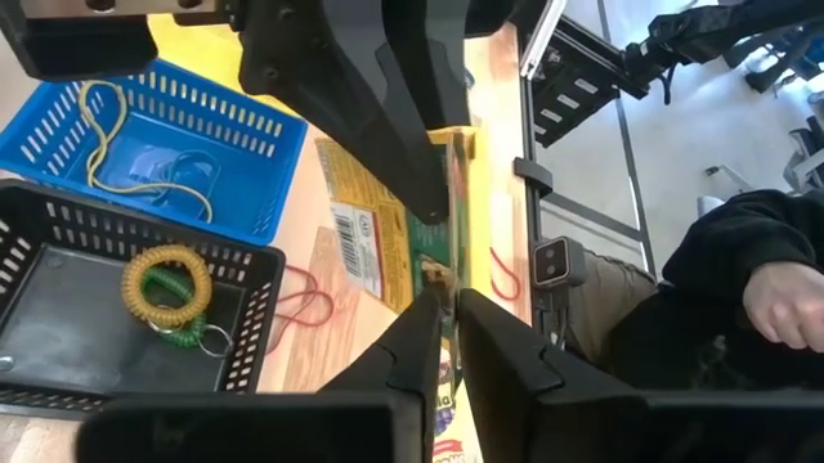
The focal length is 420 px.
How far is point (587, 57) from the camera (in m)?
0.686
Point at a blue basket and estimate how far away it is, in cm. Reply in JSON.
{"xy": [207, 140], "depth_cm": 33.8}
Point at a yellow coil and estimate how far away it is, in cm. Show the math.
Pixel: (173, 252)
Endpoints: (166, 246), (166, 327)
Span in the image = 327 - 246 = 81 px
Physical span ≈ 5.1 cm
Distance = focal length * physical span / span in the image = 420 * 5.1 / 81 = 26.4 cm
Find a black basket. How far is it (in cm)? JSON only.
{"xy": [90, 355], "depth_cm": 24.9}
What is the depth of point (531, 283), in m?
0.445
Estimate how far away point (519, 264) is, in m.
0.450
